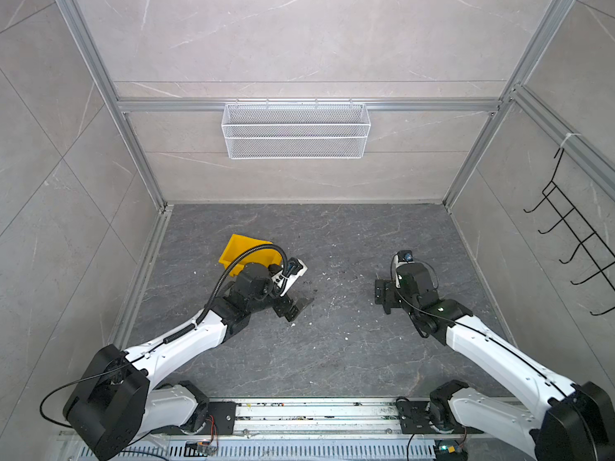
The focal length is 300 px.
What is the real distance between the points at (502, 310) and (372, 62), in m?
0.883
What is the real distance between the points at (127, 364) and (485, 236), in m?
1.164
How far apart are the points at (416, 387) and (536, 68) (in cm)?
94.1
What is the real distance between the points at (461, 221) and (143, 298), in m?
1.217
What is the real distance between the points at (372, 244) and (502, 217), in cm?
42.1
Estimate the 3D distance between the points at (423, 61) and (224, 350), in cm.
100.3
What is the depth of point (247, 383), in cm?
80.5
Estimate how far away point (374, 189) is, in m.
1.232
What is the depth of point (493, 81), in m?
0.907
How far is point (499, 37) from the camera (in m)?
0.812
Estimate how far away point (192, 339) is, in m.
0.523
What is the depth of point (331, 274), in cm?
102.3
